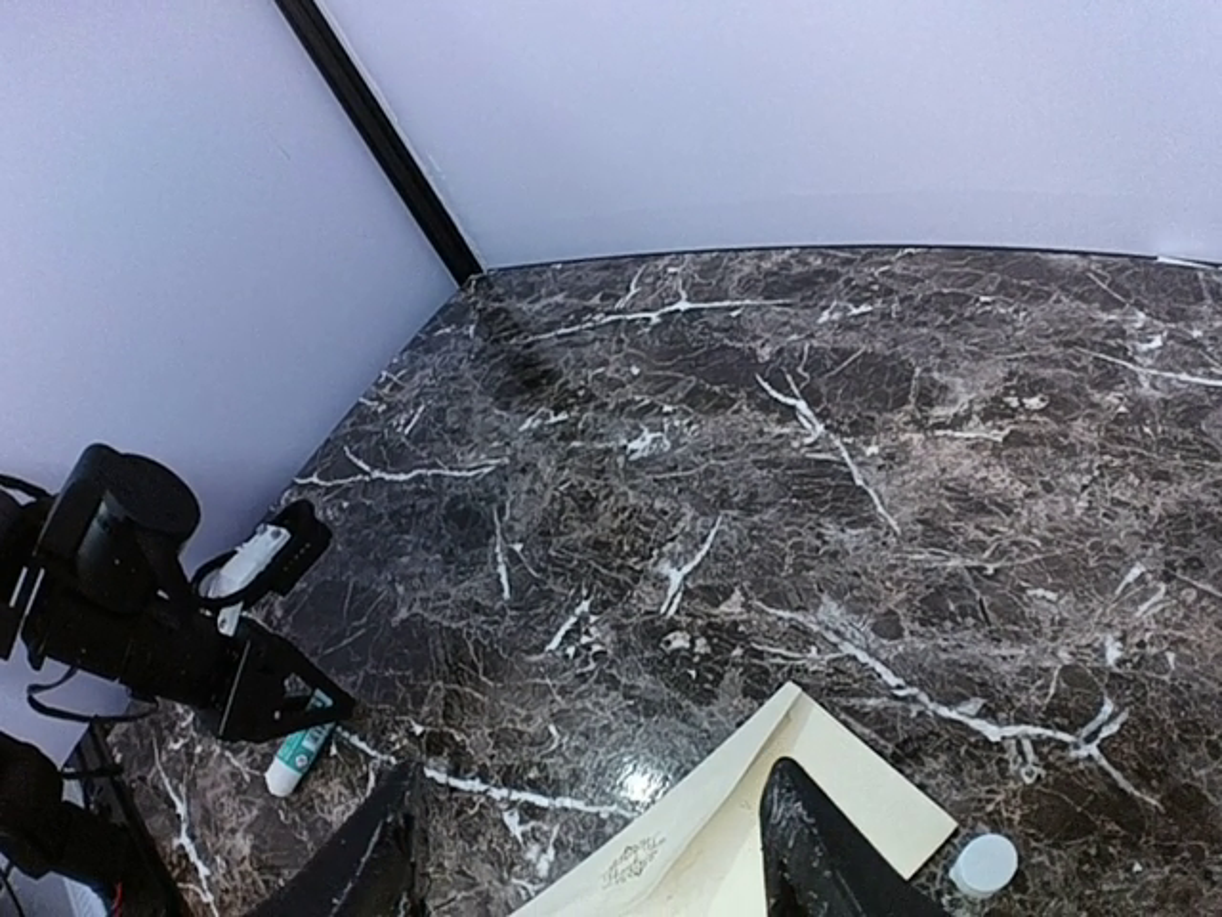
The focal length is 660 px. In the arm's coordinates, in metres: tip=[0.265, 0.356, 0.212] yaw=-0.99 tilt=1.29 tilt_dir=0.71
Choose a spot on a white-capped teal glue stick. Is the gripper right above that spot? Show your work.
White-capped teal glue stick: at (298, 749)
Going straight down, the gripper lands at: (785, 910)
Error right in the picture ≈ -0.289 m
Error up in the picture ≈ 0.105 m
Picture right, in the arm's axes = (cos(yaw), sin(yaw)) = (cos(-0.99), sin(-0.99)) = (0.549, -0.836)
Picture up, in the arm's axes = (-sin(yaw), cos(yaw)) = (0.836, 0.549)
Move = error right × picture right + error up × picture up = -0.289 × (0.549, -0.836) + 0.105 × (0.836, 0.549) = (-0.071, 0.299) m
Target = tip + move = (0.265, 0.356) + (-0.071, 0.299) = (0.194, 0.655) m
Distance to move = √((-0.071)² + 0.299²) = 0.307 m
Lined up (within 0.02 m)? 0.307 ≥ 0.02, so no
